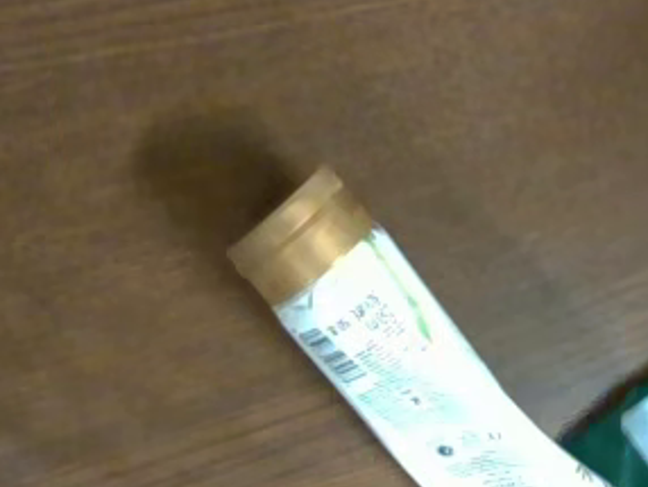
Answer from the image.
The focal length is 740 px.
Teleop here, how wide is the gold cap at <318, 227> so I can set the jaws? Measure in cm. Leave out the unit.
2.5
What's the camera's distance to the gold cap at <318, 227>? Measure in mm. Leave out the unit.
239
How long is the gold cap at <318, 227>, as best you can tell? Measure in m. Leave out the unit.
0.044
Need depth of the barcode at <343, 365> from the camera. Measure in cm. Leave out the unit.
25.4
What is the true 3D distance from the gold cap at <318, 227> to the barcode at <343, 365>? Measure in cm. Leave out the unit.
4.9
